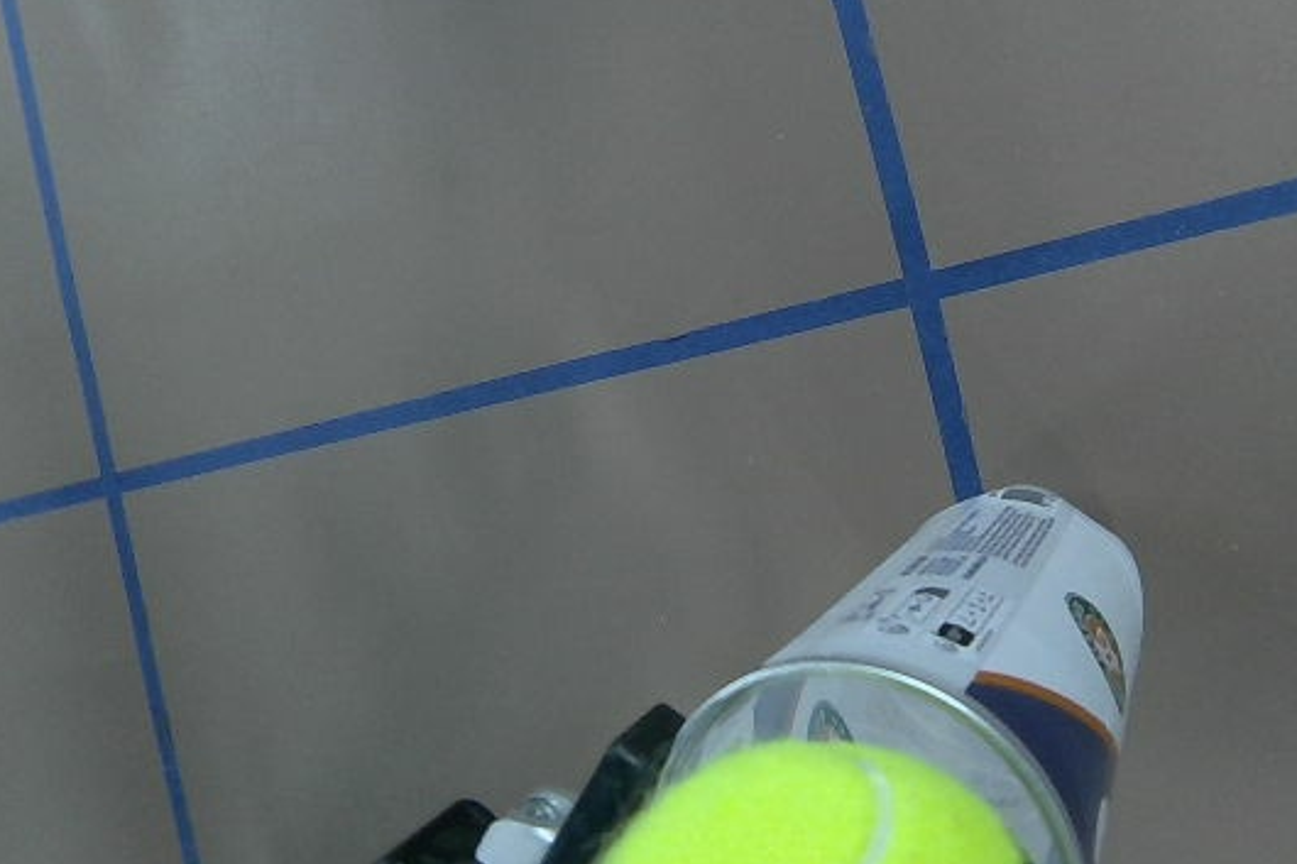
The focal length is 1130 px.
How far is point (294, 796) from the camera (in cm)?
51.1
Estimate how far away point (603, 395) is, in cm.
43.9
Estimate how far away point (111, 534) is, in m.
0.54
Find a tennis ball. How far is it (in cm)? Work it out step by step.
Pixel: (791, 845)
Endpoints: (615, 843), (1014, 843)
Size in the image = 1014 - 615 = 399 px
True size ≈ 4.9 cm
Distance = focal length · true size / size in the image = 1130 · 4.9 / 399 = 13.9 cm
